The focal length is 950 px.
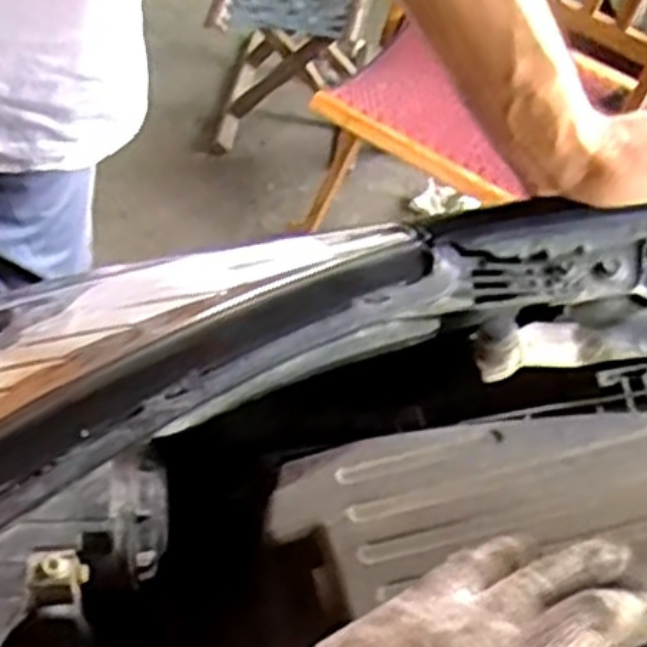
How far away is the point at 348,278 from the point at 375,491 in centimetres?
11.5

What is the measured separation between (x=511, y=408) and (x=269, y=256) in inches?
6.57

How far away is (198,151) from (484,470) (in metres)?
1.235

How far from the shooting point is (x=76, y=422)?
0.486 m

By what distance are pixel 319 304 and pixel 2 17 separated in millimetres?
307

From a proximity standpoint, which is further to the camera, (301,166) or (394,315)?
(301,166)

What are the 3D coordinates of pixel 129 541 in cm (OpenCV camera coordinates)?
(-10.8, 12.1, 52.5)

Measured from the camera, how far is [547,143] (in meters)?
0.505

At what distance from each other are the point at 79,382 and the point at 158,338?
4.7 cm

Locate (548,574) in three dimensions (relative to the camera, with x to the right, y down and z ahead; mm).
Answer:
(97, 108, 408)

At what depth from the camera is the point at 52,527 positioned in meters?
0.481

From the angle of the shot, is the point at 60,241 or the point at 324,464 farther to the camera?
the point at 60,241

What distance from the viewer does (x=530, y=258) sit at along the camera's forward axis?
54.7 cm

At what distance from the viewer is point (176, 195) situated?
168.4 centimetres

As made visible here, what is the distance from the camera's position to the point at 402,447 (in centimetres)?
51.4

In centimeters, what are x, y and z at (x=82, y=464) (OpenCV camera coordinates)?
(-12.3, 7.2, 48.0)

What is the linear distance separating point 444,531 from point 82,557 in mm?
190

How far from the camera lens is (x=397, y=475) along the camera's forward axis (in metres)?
0.502

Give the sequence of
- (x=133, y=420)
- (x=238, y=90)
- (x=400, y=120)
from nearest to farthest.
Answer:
(x=133, y=420), (x=400, y=120), (x=238, y=90)

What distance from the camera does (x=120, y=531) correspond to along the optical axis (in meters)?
0.520

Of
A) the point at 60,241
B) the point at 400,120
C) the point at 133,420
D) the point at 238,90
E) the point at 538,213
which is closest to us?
the point at 133,420

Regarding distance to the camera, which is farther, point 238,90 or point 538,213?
point 238,90

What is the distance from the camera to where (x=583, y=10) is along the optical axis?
1266 millimetres
